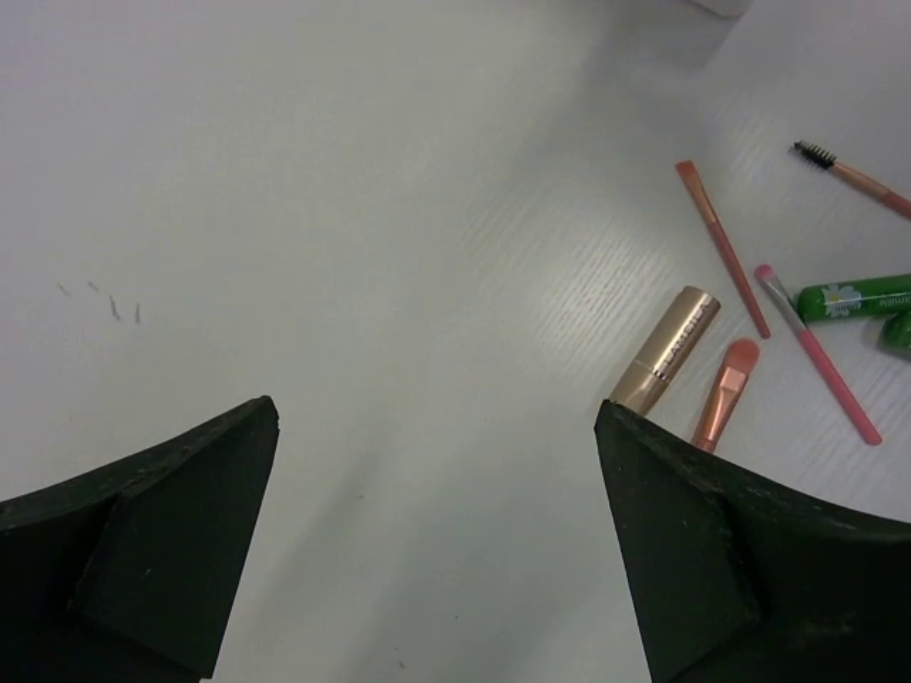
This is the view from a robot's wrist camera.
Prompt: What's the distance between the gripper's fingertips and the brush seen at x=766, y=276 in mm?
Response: Close to 225 mm.

